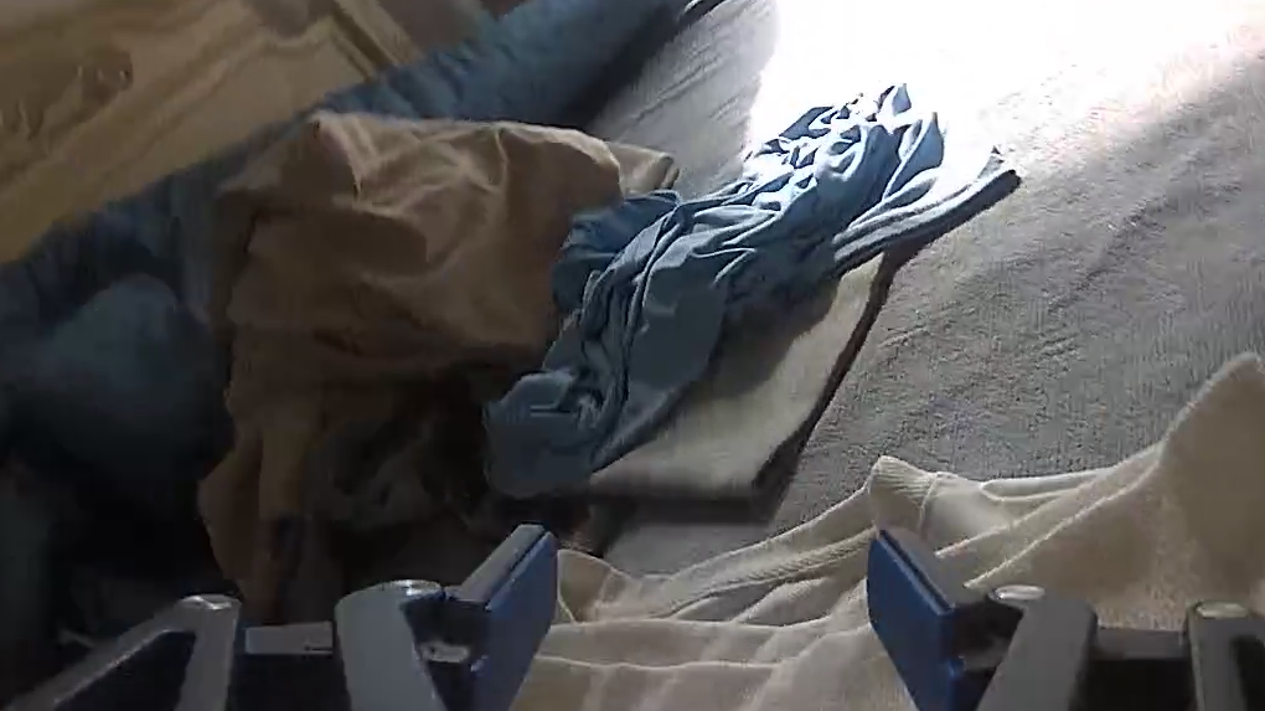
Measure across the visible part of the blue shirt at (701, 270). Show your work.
Physical span ≈ 32.9 cm
Opposite edges: (485, 423), (929, 110)
Span in pixels = √((929 - 485)² + (423 - 110)²) = 543 px
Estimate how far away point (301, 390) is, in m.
0.644
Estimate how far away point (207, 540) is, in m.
0.836
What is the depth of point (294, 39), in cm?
175.7
